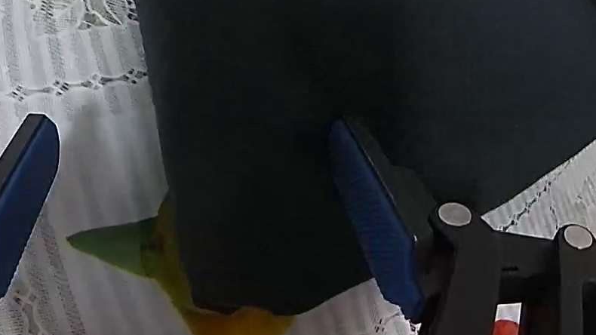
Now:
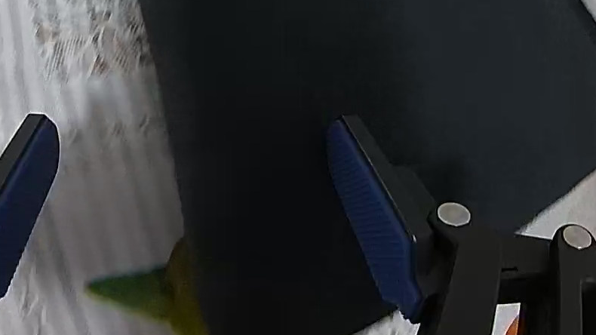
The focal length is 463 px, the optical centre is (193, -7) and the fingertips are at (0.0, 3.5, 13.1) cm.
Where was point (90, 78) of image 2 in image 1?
[78, 29]
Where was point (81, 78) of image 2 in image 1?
[69, 29]
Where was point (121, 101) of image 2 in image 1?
[109, 52]
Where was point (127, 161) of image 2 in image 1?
[113, 111]
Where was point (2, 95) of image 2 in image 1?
out of view
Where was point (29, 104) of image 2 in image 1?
[16, 54]
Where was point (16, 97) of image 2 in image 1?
[4, 47]
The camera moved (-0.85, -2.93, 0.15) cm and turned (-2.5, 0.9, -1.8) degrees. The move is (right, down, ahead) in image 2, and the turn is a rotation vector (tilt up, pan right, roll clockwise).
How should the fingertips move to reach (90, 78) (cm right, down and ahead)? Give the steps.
Same point in image 1: (78, 29)
Lens distortion: small
With the camera's turn undone = (78, 29) rotated by (2.5, -0.9, 1.8) degrees = (70, 5)
Disparity in y = 5 - 78 = -73 px
Pixels from centre = 5 - (-7) = 12 px
Depth = (focal length * move down - pixels from centre * move ahead) / disparity = (463 * (-2.93) - 12 * 0.15) / (-73) = (-1356.59 - 1.8) / (-73) = -1358.39 / (-73) = 18.6 cm
Right of the camera ≈ -4.3 cm
Down from the camera ≈ 3.5 cm
From the fingertips = (right, down, depth) - fingertips = (-4.3, 3.5, 18.6) - (0.0, 3.5, 13.1) = (-4.3, 0.0, 5.5) cm
Between the fingers? no
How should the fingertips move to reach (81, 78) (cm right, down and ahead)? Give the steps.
Same point in image 1: (69, 29)
Lens distortion: small
With the camera's turn undone = (69, 29) rotated by (2.5, -0.9, 1.8) degrees = (61, 5)
Disparity in y = 5 - 78 = -73 px
Pixels from centre = 5 - (-7) = 12 px
Depth = (focal length * move down - pixels from centre * move ahead) / disparity = (463 * (-2.93) - 12 * 0.15) / (-73) = (-1356.59 - 1.8) / (-73) = -1358.39 / (-73) = 18.6 cm
Right of the camera = (x - centre x) * depth / focal length = (81 - 193) * 18.6 / 463 = -4.5 cm
Down from the camera = (y - centre y) * depth / focal length = (78 - (-7)) * 18.6 / 463 = 3.4 cm
From the fingertips = (right, down, depth) - fingertips = (-4.5, 3.4, 18.6) - (0.0, 3.5, 13.1) = (-4.5, -0.1, 5.5) cm
Between the fingers? no
